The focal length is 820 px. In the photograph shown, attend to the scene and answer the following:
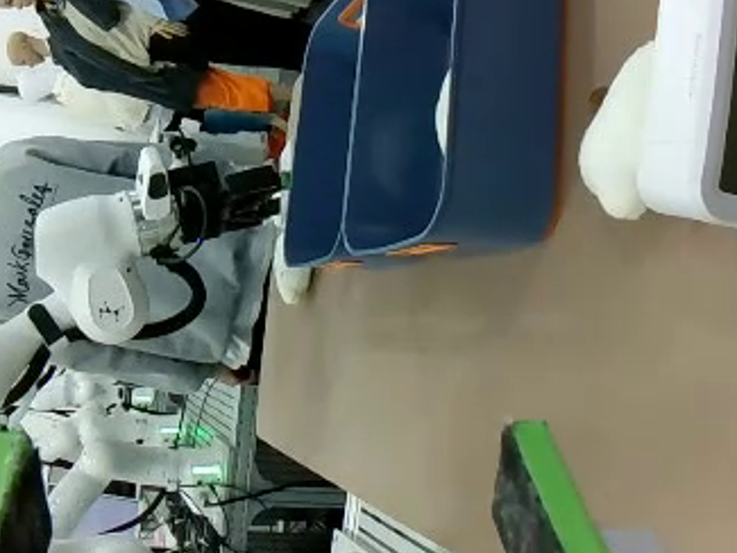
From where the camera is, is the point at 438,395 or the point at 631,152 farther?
the point at 438,395

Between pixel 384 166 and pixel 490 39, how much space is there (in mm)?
200

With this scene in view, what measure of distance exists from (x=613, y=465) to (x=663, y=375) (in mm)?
69

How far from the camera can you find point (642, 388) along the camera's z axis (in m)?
0.47

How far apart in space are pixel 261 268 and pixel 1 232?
612 millimetres

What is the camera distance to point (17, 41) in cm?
361.4

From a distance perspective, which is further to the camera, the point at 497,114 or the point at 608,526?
the point at 497,114

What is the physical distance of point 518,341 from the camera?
607 mm

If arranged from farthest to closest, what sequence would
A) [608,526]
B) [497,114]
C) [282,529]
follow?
[282,529] > [497,114] > [608,526]

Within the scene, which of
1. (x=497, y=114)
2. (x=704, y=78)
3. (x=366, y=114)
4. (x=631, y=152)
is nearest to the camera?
(x=704, y=78)

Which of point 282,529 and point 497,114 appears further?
point 282,529

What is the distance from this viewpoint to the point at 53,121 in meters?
4.91

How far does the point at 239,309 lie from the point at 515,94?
1410 mm

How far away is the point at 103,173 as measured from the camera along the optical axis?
1701 mm

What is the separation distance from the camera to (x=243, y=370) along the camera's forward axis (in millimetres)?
2075

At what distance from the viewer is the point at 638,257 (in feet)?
1.60

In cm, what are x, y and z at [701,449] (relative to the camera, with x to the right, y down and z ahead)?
(18.0, 9.5, 41.4)

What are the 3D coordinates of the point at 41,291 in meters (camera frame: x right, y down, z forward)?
(-0.667, 0.037, 1.593)

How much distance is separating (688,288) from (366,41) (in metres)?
0.40

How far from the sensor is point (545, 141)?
22.40 inches

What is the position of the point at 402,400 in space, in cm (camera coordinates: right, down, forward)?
(3.3, 12.0, 78.8)

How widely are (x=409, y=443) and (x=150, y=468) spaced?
161.1 centimetres

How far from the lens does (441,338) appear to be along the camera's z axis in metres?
0.73
